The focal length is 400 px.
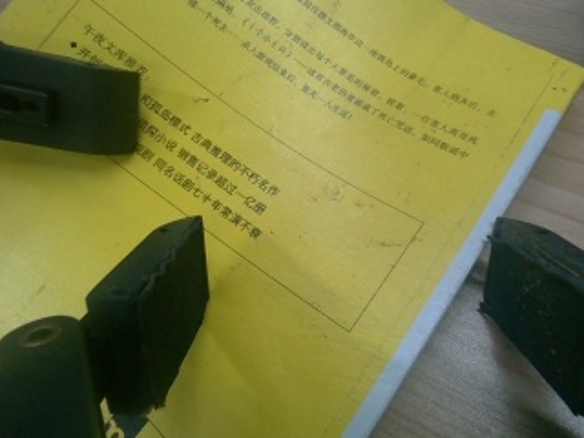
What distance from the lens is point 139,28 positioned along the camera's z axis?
0.145 metres

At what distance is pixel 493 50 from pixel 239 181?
83mm

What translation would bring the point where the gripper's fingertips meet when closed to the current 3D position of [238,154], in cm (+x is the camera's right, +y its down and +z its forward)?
(-3.0, -2.5, 0.1)

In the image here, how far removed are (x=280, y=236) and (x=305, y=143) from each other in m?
0.028

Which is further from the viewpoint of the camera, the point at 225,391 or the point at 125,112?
the point at 125,112

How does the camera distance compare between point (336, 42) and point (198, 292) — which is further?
point (336, 42)

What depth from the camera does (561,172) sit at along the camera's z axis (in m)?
0.112

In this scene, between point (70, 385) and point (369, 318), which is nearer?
point (70, 385)

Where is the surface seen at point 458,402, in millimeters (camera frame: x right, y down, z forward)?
(39, 43, 90)

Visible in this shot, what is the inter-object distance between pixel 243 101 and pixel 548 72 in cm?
9.5

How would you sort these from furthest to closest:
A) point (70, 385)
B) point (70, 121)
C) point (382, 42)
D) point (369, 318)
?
point (382, 42), point (70, 121), point (369, 318), point (70, 385)

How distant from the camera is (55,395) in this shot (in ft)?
0.165

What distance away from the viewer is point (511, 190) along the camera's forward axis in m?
0.101

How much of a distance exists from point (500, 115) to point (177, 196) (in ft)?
0.315

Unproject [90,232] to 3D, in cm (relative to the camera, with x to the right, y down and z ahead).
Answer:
(-5.5, 0.4, 11.1)

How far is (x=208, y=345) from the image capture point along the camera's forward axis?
9.4 cm

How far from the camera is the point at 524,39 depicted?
0.144 meters

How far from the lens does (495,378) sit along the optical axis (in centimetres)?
9.1

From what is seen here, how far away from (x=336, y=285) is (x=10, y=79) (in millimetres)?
98

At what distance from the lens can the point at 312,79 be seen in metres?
0.132

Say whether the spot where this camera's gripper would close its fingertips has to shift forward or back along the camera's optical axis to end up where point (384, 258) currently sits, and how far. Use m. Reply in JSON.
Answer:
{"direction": "back", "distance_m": 0.019}

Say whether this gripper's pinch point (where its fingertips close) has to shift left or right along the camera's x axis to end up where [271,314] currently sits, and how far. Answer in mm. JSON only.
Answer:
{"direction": "left", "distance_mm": 20}

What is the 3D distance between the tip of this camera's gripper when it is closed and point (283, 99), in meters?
0.051

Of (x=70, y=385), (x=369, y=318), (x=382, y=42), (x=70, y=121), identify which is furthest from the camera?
(x=382, y=42)

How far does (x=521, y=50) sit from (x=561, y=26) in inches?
1.63

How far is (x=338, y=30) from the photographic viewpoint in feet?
0.445

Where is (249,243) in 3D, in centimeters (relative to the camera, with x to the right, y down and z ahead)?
(-1.1, 0.6, 10.1)
